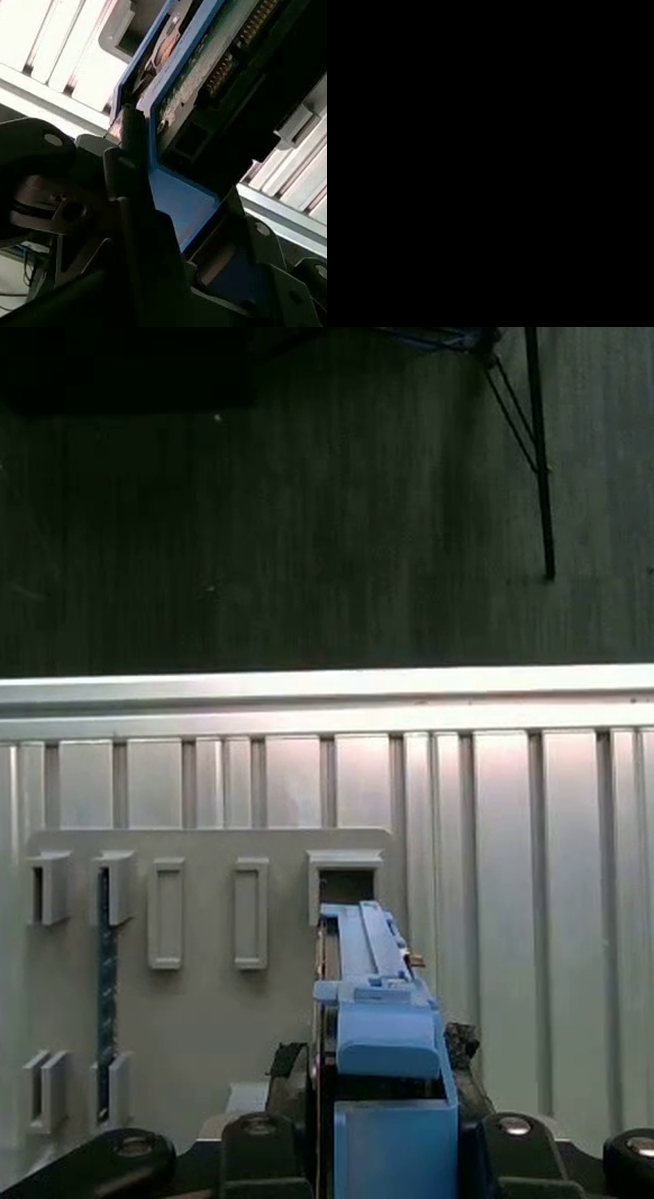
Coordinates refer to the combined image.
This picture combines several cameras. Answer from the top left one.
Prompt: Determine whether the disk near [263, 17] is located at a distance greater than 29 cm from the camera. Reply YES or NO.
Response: NO

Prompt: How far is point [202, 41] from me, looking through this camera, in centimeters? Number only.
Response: 14.9

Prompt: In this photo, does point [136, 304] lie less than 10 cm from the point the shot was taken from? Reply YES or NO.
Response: YES

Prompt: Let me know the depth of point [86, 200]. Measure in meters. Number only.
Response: 0.110

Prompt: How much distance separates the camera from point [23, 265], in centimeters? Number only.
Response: 137.1

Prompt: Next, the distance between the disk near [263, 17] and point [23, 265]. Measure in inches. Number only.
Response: 54.6

